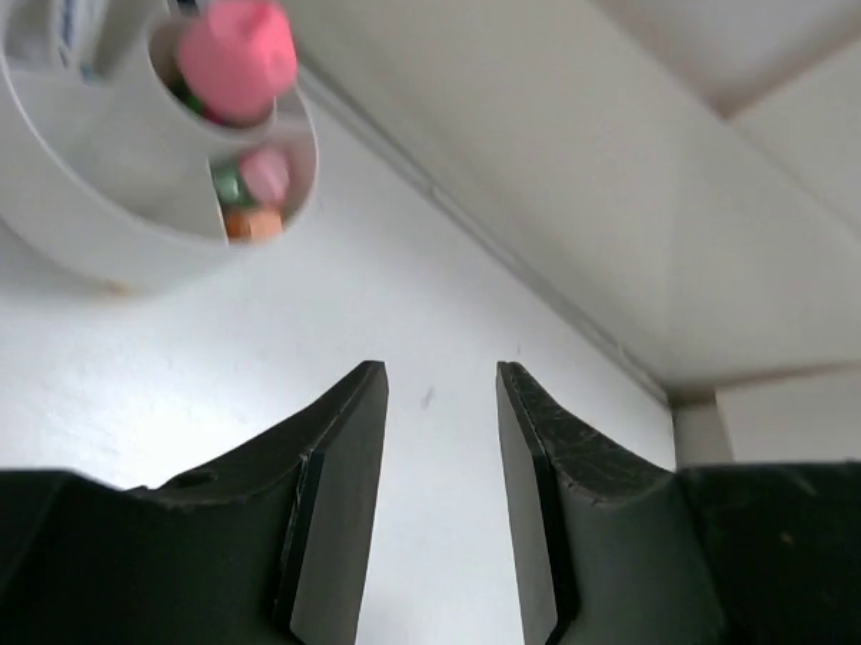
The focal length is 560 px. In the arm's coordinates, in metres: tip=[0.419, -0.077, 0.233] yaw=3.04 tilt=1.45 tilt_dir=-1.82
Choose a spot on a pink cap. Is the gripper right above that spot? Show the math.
Pink cap: pixel (236, 56)
Spot straight below the gripper: (108, 479)
Gap right in the image ~ -0.046 m (measured in the arm's xy plane; from this camera angle, the point appears right of the landing spot)
Gap up in the image ~ 0.142 m
Image right, in the arm's axes = (cos(yaw), sin(yaw)) = (cos(3.04), sin(3.04)) = (-0.995, 0.101)
Image up, in the arm's axes = (-sin(yaw), cos(yaw)) = (-0.101, -0.995)
Move = gap right * image right + gap up * image up = -0.046 * (-0.995, 0.101) + 0.142 * (-0.101, -0.995) = (0.031, -0.146) m
New position = tip + move = (0.419, -0.077) + (0.031, -0.146) = (0.450, -0.223) m
Distance to move = sqrt(0.031**2 + (-0.146)**2) = 0.149 m
Lined up (within 0.02 m)? 0.149 >= 0.02, so no
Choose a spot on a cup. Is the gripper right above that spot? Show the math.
Cup: pixel (86, 230)
Spot straight below the gripper: (108, 479)
Gap right in the image ~ -0.058 m
Gap up in the image ~ 0.089 m
Image right, in the arm's axes = (cos(yaw), sin(yaw)) = (cos(3.04), sin(3.04)) = (-0.995, 0.101)
Image up, in the arm's axes = (-sin(yaw), cos(yaw)) = (-0.101, -0.995)
Move = gap right * image right + gap up * image up = -0.058 * (-0.995, 0.101) + 0.089 * (-0.101, -0.995) = (0.049, -0.094) m
New position = tip + move = (0.419, -0.077) + (0.049, -0.094) = (0.468, -0.171) m
Distance to move = sqrt(0.049**2 + (-0.094)**2) = 0.106 m
Lined up (within 0.02 m)? 0.106 >= 0.02, so no
